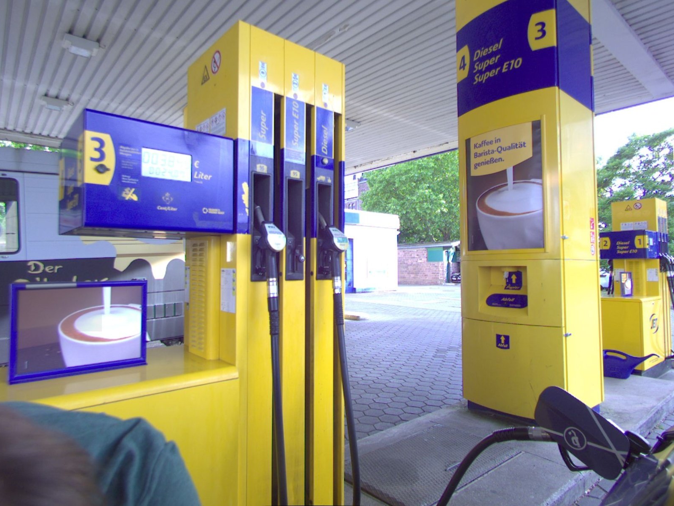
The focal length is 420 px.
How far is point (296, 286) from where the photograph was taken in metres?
10.5

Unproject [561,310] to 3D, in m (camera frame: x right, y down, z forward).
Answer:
(7.91, 1.98, 15.25)

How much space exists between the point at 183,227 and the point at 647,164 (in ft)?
101

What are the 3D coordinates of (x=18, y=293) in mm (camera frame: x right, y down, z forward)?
(-3319, 409, 4199)

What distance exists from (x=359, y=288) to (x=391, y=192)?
2004 centimetres

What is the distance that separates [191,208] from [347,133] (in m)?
0.80

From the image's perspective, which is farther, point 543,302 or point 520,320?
point 543,302

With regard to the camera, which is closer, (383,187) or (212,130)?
(212,130)

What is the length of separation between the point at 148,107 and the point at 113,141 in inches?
11.9

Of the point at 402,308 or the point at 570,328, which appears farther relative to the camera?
the point at 402,308

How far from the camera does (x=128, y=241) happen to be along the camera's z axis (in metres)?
4.76

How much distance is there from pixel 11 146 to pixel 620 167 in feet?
89.1

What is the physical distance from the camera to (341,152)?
1.77 meters

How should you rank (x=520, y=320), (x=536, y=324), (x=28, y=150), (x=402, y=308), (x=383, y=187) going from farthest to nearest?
(x=383, y=187) > (x=402, y=308) > (x=520, y=320) > (x=536, y=324) > (x=28, y=150)

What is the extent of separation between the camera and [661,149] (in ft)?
76.9

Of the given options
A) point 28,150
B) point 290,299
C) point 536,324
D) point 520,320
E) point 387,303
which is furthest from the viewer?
point 387,303

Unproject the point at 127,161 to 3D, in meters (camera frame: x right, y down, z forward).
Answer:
(-0.62, -0.26, 1.19)

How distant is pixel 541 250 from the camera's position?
3382mm

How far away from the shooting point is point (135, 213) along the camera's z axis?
1163 mm

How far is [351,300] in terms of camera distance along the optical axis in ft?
60.1

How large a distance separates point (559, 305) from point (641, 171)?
1155 cm

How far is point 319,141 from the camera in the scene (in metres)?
1.90

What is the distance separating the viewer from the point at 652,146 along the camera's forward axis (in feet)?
77.7
